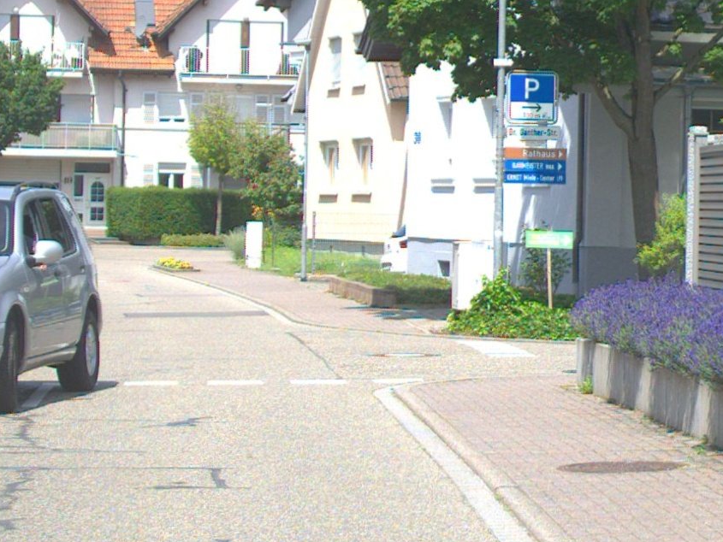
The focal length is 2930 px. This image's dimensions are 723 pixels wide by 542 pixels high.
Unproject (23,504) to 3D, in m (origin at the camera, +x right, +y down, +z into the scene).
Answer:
(-1.82, 1.26, 15.95)

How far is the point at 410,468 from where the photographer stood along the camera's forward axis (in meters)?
18.0

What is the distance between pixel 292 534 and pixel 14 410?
8.48m

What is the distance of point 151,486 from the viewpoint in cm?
1682

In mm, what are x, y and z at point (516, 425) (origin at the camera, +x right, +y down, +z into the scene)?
(1112, 1100, 20999)

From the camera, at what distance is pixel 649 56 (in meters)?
37.6

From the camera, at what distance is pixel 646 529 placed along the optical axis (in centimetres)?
1423

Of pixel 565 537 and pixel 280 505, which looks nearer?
pixel 565 537

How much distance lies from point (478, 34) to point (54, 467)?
2041cm

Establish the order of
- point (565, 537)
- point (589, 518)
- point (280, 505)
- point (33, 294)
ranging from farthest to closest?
point (33, 294)
point (280, 505)
point (589, 518)
point (565, 537)

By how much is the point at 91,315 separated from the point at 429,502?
8616 millimetres

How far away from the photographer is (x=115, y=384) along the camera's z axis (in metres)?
25.3

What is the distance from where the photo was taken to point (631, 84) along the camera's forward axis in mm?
40041

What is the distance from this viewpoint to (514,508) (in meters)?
15.7

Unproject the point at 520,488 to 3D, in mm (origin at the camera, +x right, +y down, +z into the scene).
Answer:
(889, 1204, 16328)

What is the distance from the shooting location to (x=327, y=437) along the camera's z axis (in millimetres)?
20355

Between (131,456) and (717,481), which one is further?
(131,456)

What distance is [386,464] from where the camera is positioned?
18.3 meters

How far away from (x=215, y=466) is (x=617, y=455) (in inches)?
101

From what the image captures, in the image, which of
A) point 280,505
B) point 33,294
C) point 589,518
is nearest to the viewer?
point 589,518

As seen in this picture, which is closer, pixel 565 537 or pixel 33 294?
pixel 565 537

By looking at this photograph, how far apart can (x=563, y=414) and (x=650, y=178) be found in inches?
883

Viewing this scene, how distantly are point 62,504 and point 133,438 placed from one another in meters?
4.37
